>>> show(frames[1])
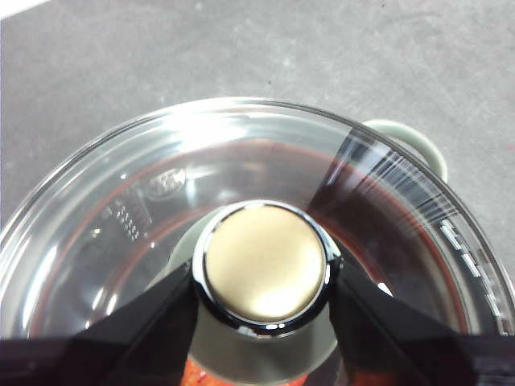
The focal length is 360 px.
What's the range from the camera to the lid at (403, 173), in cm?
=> 21.8 centimeters
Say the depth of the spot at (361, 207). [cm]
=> 22.8 centimeters
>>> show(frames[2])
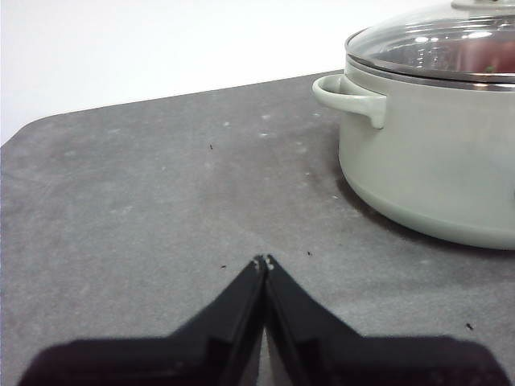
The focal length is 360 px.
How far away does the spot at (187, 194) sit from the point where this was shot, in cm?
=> 41.3 centimeters
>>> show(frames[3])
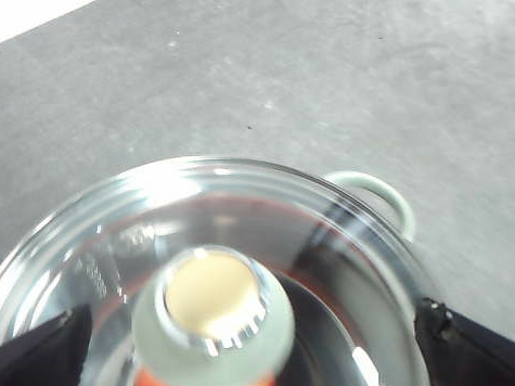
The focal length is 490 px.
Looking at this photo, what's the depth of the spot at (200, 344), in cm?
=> 19.3 centimeters
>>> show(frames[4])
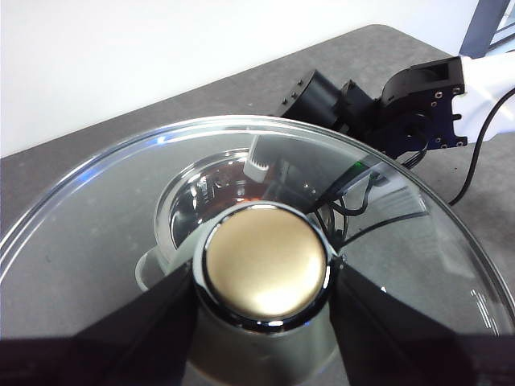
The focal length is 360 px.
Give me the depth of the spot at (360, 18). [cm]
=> 111.3 centimeters
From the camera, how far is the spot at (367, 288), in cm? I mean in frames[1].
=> 10.3 centimeters
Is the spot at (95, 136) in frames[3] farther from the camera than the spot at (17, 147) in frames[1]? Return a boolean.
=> True
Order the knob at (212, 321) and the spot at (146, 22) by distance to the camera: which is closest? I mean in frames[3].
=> The knob at (212, 321)
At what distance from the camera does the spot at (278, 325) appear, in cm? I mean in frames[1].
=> 10.5 centimeters
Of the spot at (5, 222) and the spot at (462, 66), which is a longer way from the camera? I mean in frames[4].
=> The spot at (5, 222)
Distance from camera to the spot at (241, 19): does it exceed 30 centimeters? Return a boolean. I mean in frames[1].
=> True
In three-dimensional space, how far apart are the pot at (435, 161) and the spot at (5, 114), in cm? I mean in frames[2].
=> 76.5 centimeters
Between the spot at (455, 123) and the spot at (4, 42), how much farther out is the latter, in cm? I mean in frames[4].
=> 26.4 centimeters
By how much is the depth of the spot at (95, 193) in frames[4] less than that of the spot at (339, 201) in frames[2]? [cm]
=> 17.4 centimeters
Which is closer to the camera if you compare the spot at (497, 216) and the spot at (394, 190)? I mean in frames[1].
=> The spot at (394, 190)
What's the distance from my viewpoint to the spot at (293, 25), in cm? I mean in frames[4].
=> 97.3 centimeters
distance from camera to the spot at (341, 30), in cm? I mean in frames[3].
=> 63.1 centimeters
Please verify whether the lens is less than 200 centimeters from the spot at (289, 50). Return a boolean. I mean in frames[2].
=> True
